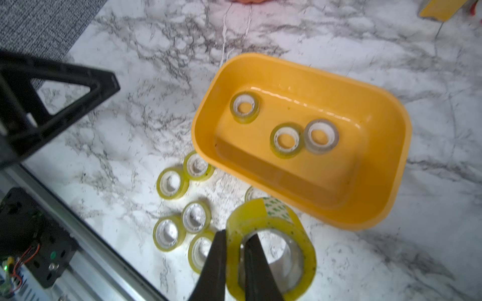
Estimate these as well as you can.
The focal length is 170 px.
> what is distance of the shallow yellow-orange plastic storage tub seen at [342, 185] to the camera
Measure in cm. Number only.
24.0
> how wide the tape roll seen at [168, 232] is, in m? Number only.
0.047
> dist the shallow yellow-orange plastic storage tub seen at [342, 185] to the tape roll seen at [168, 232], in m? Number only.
0.270
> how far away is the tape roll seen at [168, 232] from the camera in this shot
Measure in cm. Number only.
26.7
